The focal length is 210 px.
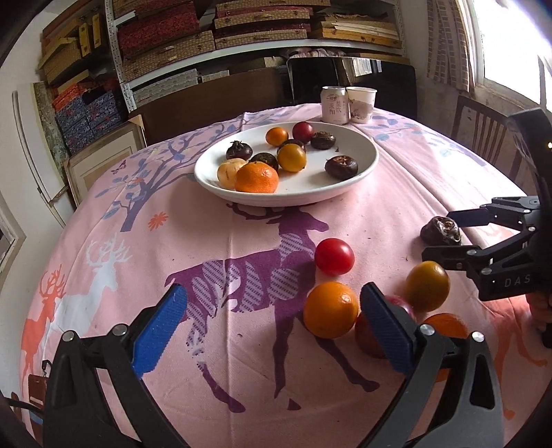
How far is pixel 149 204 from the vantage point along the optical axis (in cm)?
28.8

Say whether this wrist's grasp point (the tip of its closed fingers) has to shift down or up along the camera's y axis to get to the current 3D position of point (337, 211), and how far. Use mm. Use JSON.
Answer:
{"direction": "up", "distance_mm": 51}

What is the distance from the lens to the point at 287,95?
103.6 centimetres

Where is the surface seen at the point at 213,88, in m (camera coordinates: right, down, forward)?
(-0.325, -0.752, 0.940)

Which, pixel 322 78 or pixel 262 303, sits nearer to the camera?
pixel 262 303

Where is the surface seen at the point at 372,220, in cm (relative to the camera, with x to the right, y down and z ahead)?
(10.1, -0.6, 20.1)

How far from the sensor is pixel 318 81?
0.951m

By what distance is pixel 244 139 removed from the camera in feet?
1.179

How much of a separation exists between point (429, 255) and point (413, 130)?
36.5 centimetres

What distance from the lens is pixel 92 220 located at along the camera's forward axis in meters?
0.286

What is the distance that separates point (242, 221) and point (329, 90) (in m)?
0.371

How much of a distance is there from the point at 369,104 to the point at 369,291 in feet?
1.498

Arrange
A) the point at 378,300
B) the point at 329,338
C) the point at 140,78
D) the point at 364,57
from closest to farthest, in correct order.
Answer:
the point at 378,300
the point at 329,338
the point at 140,78
the point at 364,57

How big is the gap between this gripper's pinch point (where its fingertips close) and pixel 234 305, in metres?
0.047

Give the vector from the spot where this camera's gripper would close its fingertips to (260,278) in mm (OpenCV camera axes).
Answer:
(-10, 8, 41)

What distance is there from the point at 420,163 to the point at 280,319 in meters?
0.306

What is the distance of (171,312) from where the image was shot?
0.091 metres

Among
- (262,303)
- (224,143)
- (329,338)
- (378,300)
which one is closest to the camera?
(378,300)

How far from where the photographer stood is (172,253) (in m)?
0.206

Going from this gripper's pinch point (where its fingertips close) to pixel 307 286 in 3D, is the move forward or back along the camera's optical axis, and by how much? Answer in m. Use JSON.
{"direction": "forward", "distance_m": 0.029}

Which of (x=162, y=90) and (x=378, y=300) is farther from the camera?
(x=162, y=90)

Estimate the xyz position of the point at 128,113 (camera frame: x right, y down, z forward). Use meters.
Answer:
(-0.839, -0.661, 0.888)

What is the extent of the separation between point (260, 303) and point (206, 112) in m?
1.150

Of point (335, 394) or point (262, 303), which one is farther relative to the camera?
point (262, 303)

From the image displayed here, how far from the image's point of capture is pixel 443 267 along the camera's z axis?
12.0cm

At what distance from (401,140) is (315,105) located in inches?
13.70

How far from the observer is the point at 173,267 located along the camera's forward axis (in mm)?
191
